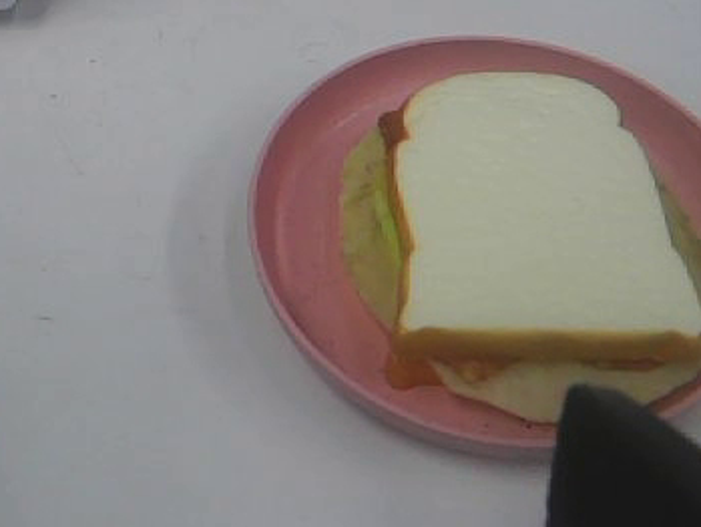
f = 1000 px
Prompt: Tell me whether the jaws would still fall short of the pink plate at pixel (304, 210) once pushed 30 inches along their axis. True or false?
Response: False.

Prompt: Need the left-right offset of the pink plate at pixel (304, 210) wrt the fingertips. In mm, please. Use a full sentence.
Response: Centering the tool tip on the pink plate at pixel (304, 210) calls for a sideways translation of 24 millimeters right.

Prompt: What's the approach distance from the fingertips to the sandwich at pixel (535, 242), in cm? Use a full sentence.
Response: Along the gripper's pointing direction, the sandwich at pixel (535, 242) lies ahead of the fingertips by 23 centimeters.

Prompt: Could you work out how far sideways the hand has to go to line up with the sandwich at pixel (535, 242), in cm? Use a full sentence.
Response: The horizontal offset in the image from the tool tip to the sandwich at pixel (535, 242) is 10 centimeters right.

